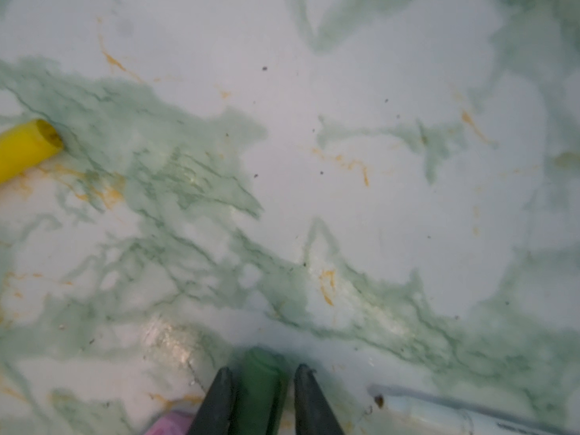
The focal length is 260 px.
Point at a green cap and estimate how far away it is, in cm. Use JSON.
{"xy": [258, 402], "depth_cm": 8.4}
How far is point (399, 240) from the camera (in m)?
0.10
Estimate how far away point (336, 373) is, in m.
0.10
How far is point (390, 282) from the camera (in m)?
0.10
